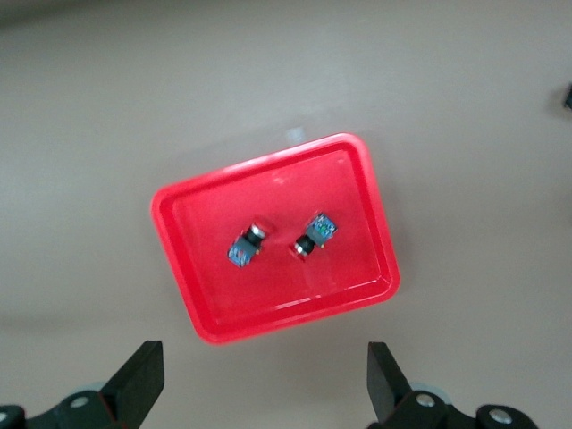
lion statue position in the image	not visible
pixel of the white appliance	not found
